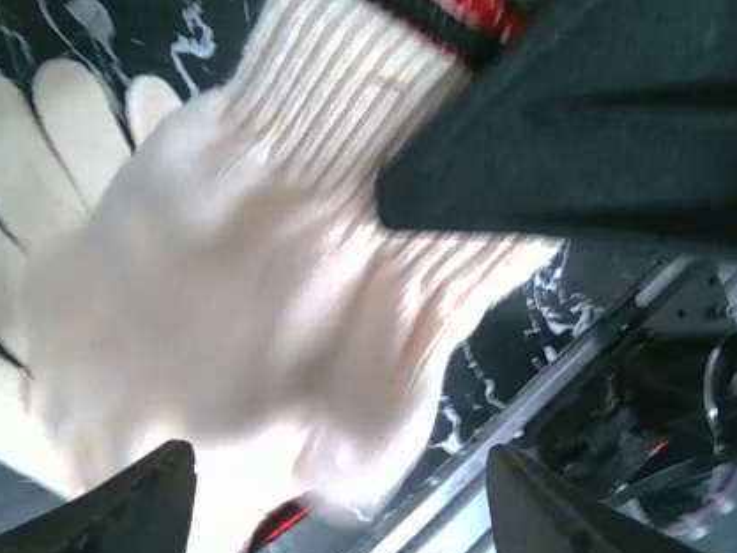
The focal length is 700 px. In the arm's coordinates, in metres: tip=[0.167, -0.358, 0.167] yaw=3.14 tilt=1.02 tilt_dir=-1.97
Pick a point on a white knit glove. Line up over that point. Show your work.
White knit glove: pixel (276, 308)
Spot straight below the gripper: (144, 428)
Gap right in the image ≈ -0.005 m (as if seen from straight overhead; perspective puts the point's pixel right of the landing spot)
Gap up in the image ≈ 0.034 m
Image right, in the arm's axes = (cos(yaw), sin(yaw)) = (cos(3.14), sin(3.14)) = (-1.000, 0.002)
Image up, in the arm's axes = (-sin(yaw), cos(yaw)) = (-0.002, -1.000)
Move = gap right × image right + gap up × image up = -0.005 × (-1.000, 0.002) + 0.034 × (-0.002, -1.000) = (0.005, -0.034) m
Target = tip + move = (0.167, -0.358) + (0.005, -0.034) = (0.172, -0.392) m
Length of the move = √(0.005² + (-0.034)²) = 0.034 m
Lined up before moving (within 0.02 m)? 0.034 ≥ 0.02, so no
